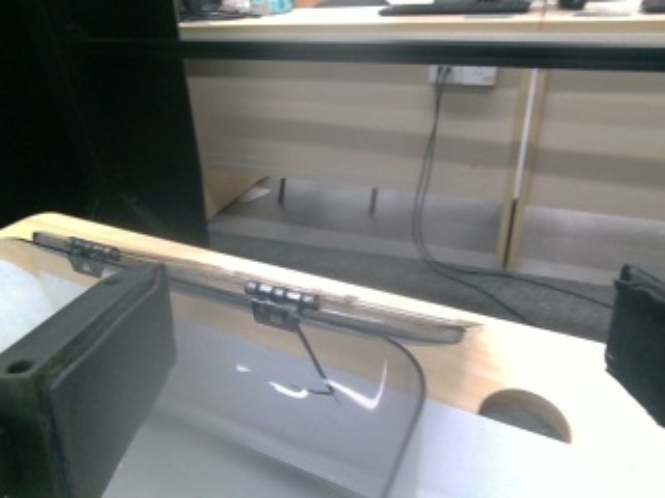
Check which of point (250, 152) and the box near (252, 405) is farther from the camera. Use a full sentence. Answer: When point (250, 152) and the box near (252, 405) are compared by camera distance, the farther is point (250, 152).
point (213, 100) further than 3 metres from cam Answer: No.
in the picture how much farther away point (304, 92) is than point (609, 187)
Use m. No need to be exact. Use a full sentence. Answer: Point (304, 92) is farther from the camera than point (609, 187) by 0.2 metres.
